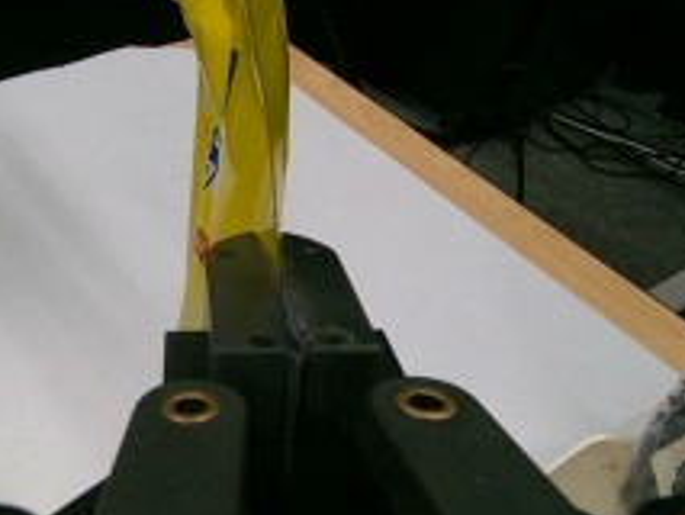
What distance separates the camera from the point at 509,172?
183.9 centimetres

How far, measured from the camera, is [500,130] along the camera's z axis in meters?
1.93

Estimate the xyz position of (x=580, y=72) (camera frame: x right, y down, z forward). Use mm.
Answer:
(632, -505, 2048)

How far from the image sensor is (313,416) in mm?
81

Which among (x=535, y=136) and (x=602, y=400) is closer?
(x=602, y=400)

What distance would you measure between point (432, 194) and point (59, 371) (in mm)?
338

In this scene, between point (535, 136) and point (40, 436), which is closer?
point (40, 436)

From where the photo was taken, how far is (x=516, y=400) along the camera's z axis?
18.45 inches

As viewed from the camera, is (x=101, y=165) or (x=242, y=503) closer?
(x=242, y=503)

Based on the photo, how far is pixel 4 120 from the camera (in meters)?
0.56

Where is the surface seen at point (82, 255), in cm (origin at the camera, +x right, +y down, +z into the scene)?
(-18.4, -0.1, 47.3)

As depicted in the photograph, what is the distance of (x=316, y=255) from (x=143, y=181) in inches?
18.37

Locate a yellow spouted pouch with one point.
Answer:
(233, 98)

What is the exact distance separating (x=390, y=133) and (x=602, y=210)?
4.077 ft

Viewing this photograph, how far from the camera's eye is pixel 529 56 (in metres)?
1.74

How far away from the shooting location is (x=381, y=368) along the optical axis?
0.272ft

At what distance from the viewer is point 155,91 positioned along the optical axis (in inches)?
25.08

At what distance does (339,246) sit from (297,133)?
0.14m
